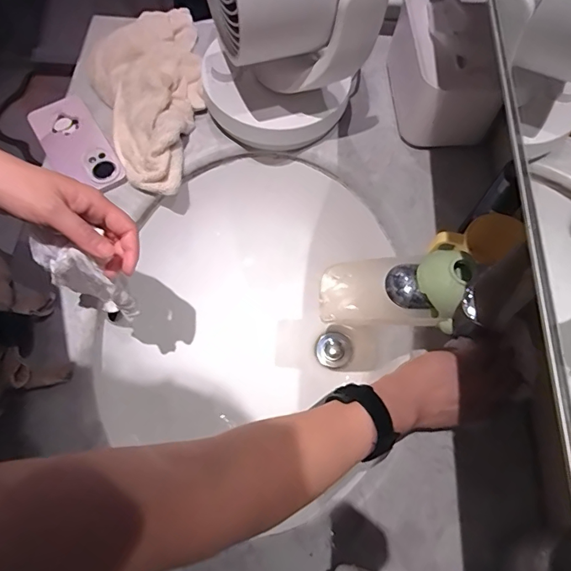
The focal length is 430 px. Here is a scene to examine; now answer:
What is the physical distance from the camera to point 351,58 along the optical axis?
472 millimetres

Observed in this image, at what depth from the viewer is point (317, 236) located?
670 millimetres

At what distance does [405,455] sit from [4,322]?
0.416 metres

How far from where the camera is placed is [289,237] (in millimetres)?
672

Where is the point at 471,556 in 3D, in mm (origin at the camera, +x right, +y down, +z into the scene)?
(182, 265, 421)

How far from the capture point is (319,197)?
661 mm

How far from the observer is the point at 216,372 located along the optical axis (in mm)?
608

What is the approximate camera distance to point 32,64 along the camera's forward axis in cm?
165.9

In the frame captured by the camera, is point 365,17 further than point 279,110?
No

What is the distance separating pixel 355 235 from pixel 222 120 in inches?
10.00

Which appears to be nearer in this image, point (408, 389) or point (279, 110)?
point (408, 389)

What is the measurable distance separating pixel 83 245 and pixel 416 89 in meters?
0.486

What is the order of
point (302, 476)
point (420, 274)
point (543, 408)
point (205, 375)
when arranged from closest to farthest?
point (302, 476) < point (420, 274) < point (543, 408) < point (205, 375)

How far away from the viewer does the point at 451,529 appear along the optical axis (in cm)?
41.9

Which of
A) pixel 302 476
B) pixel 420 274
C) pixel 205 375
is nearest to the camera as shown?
pixel 302 476

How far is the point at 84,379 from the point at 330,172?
0.402m

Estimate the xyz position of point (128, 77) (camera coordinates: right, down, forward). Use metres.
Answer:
(-0.206, -0.274, 0.568)

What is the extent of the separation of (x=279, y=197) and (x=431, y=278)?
1.108 ft

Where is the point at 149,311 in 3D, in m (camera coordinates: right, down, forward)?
(-0.186, 0.035, 0.591)

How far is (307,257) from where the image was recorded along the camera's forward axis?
2.202ft

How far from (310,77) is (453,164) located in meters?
0.224

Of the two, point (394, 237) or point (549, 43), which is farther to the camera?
point (394, 237)

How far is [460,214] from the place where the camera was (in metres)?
0.539
